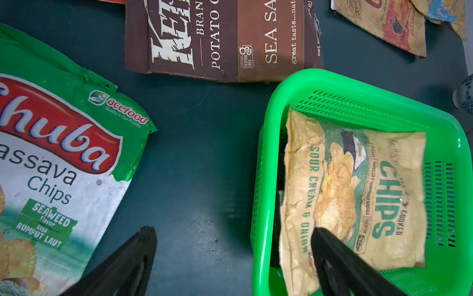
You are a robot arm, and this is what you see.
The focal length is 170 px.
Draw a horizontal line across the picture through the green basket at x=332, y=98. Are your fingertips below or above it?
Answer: The fingertips appear below the green basket at x=332, y=98 in the picture.
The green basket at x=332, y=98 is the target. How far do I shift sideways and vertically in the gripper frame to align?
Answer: Move the gripper 12.4 centimeters right and 4.2 centimeters up.
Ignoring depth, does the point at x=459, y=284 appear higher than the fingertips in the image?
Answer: No.
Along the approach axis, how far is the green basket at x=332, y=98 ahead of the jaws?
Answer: Close to 14.8 centimeters.
